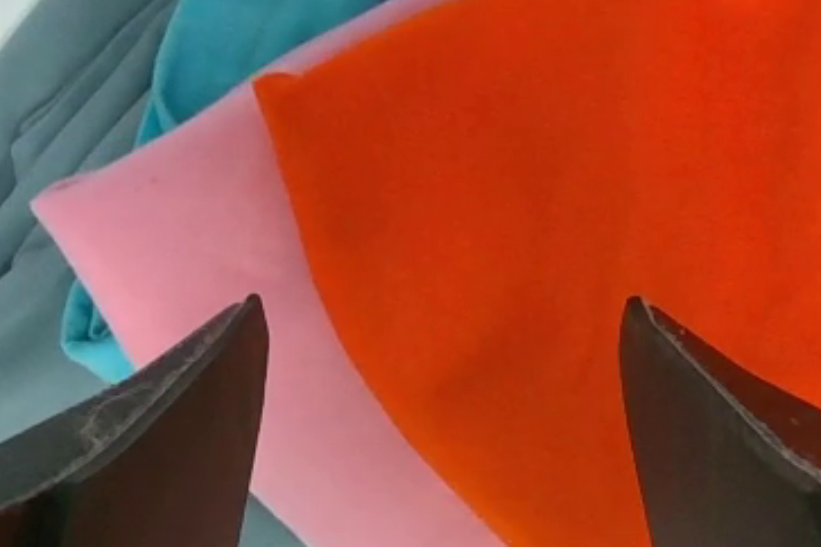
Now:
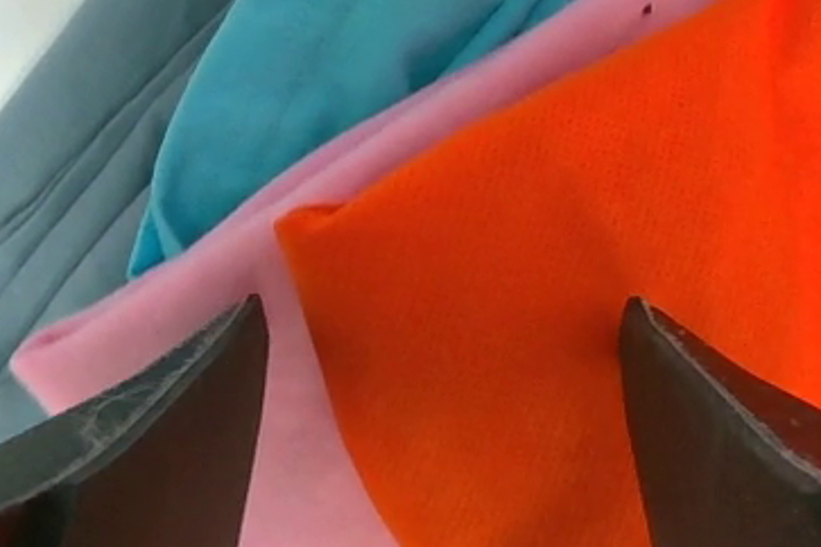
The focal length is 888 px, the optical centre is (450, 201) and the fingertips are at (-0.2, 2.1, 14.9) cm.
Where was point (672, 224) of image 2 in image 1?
[603, 107]
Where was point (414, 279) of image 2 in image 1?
[373, 143]
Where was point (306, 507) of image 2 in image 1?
[282, 348]
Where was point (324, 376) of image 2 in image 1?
[298, 228]
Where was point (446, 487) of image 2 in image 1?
[400, 323]
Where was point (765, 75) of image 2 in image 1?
out of view
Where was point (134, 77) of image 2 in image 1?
out of view
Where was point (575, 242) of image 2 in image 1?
[516, 118]
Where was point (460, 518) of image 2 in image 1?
[412, 351]
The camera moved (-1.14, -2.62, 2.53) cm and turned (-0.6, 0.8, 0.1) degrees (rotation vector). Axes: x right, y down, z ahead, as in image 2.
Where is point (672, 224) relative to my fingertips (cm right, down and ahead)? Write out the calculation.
In image 1: (603, 107)
Lens distortion: small
Corrected for the turn = (603, 107) rotated by (0.6, -0.8, -0.1) degrees = (590, 98)
Disparity in y = 98 − 224 = -126 px
Pixels from centre = 98 − 201 = -103 px
Depth = (focal length × move down − pixels from centre × move ahead) / disparity = (888 × (-2.62) − (-103) × 2.53) / (-126) = (-2326.56 − (-260.59)) / (-126) = -2065.97 / (-126) = 16.4 cm
Right of the camera = (x − centre x) × depth / focal length = (672 − 450) × 16.4 / 888 = 4.1 cm
Down from the camera = (y − centre y) × depth / focal length = (224 − 201) × 16.4 / 888 = 0.4 cm
Offset = (right, down, depth) − fingertips = (4.1, 0.4, 16.4) − (-0.2, 2.1, 14.9) = (4.3, -1.7, 1.5) cm
If I closed now, would that point be between the fingertips? no
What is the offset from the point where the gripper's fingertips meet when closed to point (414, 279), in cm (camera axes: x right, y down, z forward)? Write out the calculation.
In image 1: (373, 143)
Lens distortion: small
Corrected for the turn = (373, 143) rotated by (0.6, -0.8, -0.1) degrees = (360, 134)
Disparity in y = 134 − 279 = -145 px
Pixels from centre = 134 − 201 = -67 px
Depth = (focal length × move down − pixels from centre × move ahead) / disparity = (888 × (-2.62) − (-67) × 2.53) / (-145) = (-2326.56 − (-169.51)) / (-145) = -2157.05 / (-145) = 14.9 cm
Right of the camera = (x − centre x) × depth / focal length = (414 − 450) × 14.9 / 888 = -0.6 cm
Down from the camera = (y − centre y) × depth / focal length = (279 − 201) × 14.9 / 888 = 1.3 cm
Offset = (right, down, depth) − fingertips = (-0.6, 1.3, 14.9) − (-0.2, 2.1, 14.9) = (-0.4, -0.8, 0.0) cm
If I closed now, would that point be between the fingertips? maybe
